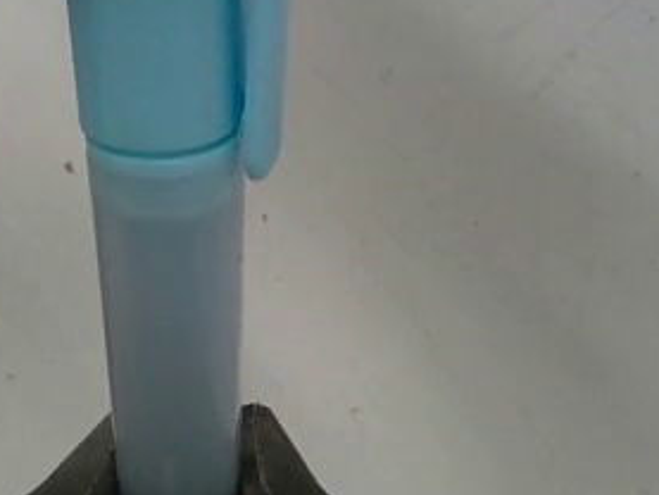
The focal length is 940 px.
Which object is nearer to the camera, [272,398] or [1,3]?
[272,398]

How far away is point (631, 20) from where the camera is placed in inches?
15.62

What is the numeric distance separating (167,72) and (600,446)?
0.279 meters

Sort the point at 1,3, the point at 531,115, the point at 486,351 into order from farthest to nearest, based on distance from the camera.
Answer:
the point at 1,3
the point at 531,115
the point at 486,351

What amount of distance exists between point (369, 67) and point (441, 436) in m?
0.168

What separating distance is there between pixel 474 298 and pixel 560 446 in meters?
0.064

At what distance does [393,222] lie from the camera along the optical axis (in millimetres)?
383

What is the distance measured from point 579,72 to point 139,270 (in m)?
0.329

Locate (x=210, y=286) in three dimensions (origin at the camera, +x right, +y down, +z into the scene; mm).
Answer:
(-12, 4, 96)

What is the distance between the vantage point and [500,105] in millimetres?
394

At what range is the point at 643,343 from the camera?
1.110ft

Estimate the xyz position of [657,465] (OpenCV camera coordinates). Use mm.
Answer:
(110, 73, 320)

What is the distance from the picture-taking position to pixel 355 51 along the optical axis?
16.70 inches

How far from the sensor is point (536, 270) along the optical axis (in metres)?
0.360

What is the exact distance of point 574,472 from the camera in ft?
1.064

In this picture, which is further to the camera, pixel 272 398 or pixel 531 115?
pixel 531 115

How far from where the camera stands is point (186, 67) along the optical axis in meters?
0.084

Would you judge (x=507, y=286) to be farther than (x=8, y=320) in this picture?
No

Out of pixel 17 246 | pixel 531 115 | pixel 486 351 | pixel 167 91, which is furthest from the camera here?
pixel 17 246

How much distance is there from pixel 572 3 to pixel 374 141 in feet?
0.326

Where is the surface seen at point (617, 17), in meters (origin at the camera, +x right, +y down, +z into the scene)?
(0.115, -0.092, 0.399)

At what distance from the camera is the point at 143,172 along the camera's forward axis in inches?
3.46
